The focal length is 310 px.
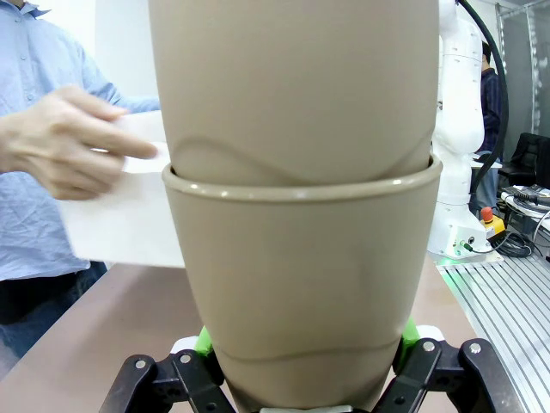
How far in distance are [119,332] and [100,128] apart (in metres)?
0.296

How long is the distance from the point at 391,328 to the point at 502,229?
984 mm

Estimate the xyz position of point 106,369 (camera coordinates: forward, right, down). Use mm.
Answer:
(305, -205, 191)

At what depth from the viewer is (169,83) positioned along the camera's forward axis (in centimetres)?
6.1

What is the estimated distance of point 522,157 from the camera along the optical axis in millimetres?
2211

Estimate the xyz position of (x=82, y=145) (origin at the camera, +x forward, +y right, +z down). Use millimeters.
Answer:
(208, -150, -51)

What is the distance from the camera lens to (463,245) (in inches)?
29.70

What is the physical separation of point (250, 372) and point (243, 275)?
0.125 ft

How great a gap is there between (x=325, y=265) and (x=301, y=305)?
12mm

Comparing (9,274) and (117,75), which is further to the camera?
(117,75)

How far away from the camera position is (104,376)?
0.294 metres

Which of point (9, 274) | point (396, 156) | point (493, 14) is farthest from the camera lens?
point (493, 14)

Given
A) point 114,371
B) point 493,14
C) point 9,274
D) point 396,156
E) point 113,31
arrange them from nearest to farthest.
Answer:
point 396,156 → point 114,371 → point 9,274 → point 113,31 → point 493,14

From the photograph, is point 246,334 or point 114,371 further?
point 114,371

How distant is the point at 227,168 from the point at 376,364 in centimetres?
7.5

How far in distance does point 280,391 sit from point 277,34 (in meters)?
0.093

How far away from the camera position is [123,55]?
189.7cm

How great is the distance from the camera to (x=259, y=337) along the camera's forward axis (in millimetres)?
77

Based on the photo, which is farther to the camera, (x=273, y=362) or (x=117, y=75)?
(x=117, y=75)

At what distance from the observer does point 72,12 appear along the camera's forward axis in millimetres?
1421

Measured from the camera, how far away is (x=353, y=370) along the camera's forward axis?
0.083 meters

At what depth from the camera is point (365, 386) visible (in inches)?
3.54

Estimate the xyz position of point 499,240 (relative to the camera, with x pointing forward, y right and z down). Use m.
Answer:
(0.790, 0.697, 0.090)
